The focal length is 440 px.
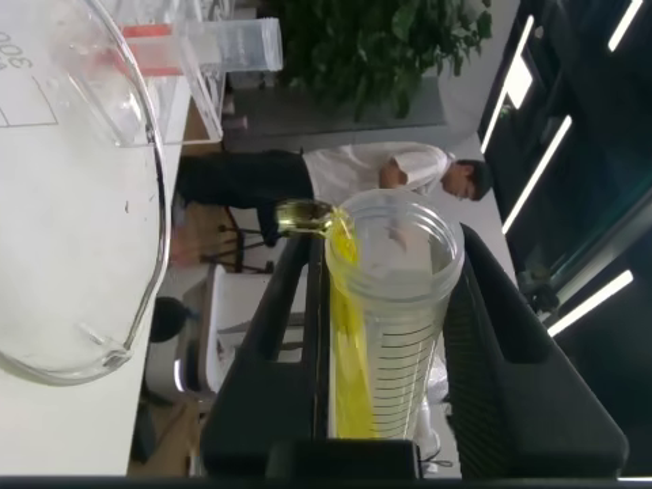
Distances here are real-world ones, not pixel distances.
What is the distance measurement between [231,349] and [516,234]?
4.03m

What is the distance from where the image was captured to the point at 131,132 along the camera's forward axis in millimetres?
325

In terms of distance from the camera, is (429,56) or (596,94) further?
(596,94)

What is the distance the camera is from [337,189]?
2.15m

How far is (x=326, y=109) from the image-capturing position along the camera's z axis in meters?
3.37

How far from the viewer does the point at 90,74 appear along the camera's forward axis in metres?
0.29

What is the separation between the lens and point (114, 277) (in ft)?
1.01

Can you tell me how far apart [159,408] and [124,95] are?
1963 mm

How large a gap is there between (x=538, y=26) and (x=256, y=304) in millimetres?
4686

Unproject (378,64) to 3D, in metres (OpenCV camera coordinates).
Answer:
(0.336, -1.145, 2.800)

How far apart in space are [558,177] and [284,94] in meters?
3.16

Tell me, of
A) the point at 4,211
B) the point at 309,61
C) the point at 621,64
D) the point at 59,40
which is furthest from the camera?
the point at 621,64

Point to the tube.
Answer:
(386, 326)

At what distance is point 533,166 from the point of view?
16.684 ft

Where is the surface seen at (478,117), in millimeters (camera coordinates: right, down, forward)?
(1318, -1092, 3733)

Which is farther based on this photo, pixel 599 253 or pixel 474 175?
pixel 599 253

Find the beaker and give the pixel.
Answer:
(40,204)

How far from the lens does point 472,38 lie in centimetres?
285.0

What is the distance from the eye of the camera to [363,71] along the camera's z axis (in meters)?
2.83
